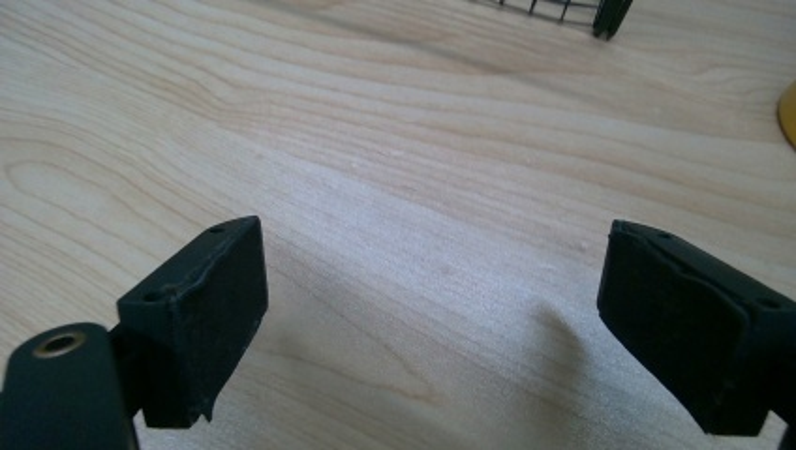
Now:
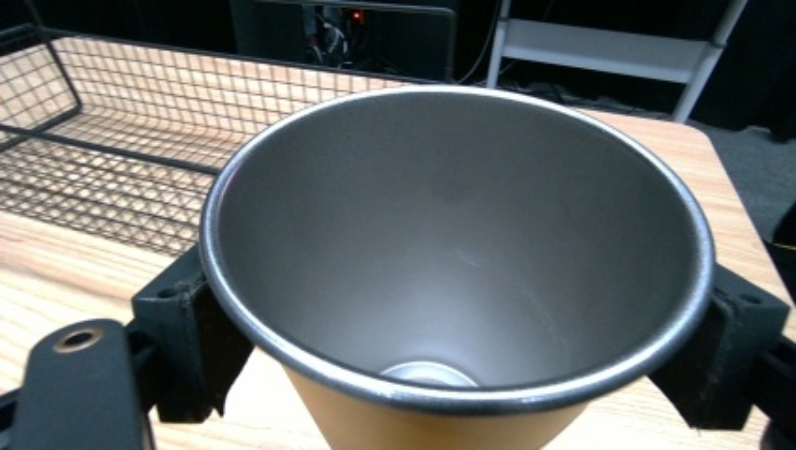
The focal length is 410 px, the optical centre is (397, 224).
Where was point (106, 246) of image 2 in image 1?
out of view
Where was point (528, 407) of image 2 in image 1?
out of view
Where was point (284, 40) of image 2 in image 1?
out of view
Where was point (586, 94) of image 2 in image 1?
out of view
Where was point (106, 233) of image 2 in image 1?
out of view
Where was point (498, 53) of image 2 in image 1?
out of view
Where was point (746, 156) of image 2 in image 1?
out of view
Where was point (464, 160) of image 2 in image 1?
out of view
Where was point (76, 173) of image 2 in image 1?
out of view
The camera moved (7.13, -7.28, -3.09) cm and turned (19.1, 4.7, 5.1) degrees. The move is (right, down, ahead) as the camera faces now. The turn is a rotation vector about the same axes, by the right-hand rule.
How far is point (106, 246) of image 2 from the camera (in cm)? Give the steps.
Same point in image 1: out of view, so can't triangulate
Depth ≈ 25.8 cm
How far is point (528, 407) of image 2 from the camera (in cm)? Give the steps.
Same point in image 1: out of view, so can't triangulate
Depth ≈ 4.5 cm
